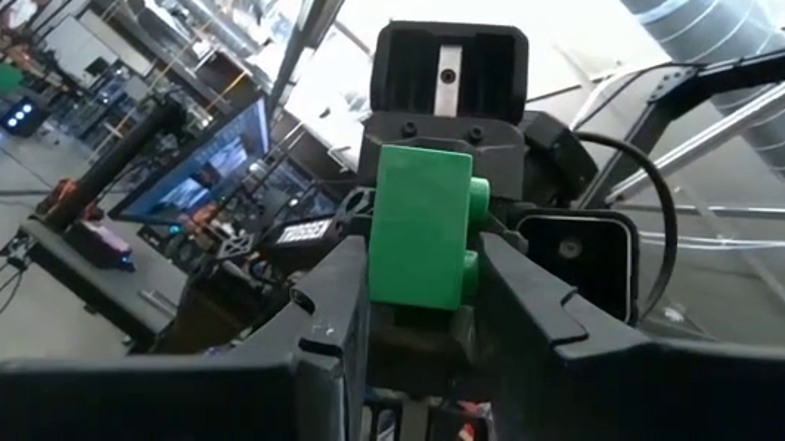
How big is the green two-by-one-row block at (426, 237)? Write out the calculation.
Actual size ≈ 3.1 cm
Edge pixels: (418, 305), (438, 150)
Size in pixels = √((438 − 418)² + (305 − 150)²) = 156 px
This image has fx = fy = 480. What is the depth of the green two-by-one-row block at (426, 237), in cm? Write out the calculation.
Depth = focal length × actual size ÷ size in pixels = 480 × 3.1 ÷ 156 = 9.5 cm
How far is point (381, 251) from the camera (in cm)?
9.4
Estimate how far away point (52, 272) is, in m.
1.002
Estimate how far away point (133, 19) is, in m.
4.614
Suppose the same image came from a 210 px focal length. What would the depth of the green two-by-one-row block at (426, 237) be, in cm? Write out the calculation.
Depth = focal length × actual size ÷ size in pixels = 210 × 3.1 ÷ 156 = 4.2 cm
